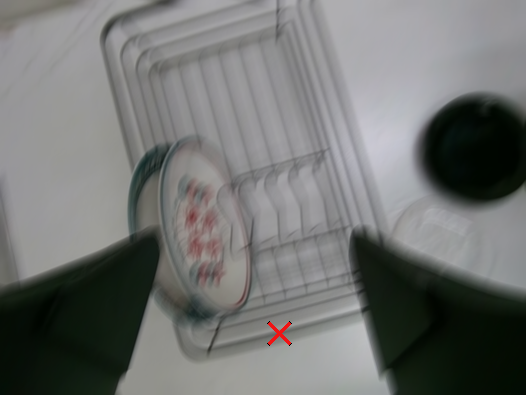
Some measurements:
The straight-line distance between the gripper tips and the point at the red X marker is 35.5 centimeters.
